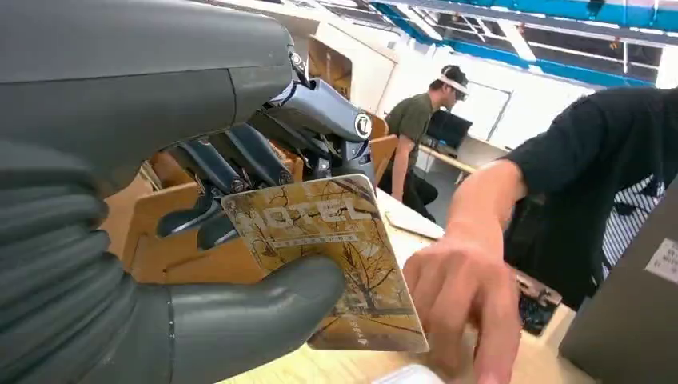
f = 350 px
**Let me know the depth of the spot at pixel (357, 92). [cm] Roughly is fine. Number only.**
62

